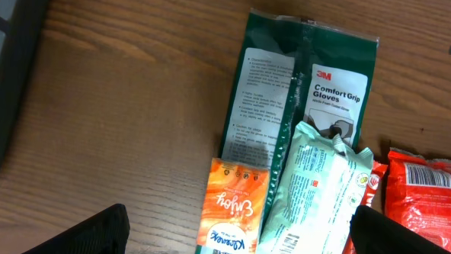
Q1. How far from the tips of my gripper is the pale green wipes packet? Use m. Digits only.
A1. 0.141

